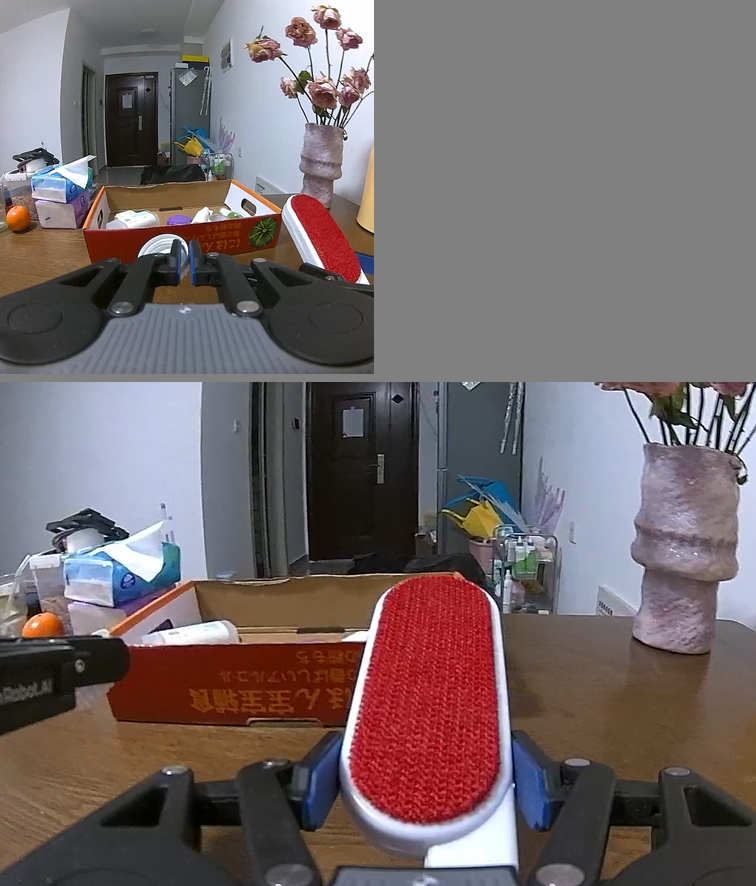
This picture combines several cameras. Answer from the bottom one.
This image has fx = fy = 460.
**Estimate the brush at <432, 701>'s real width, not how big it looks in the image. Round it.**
5 cm or so.

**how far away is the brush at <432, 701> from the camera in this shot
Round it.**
It's roughly 14 cm from the lens.

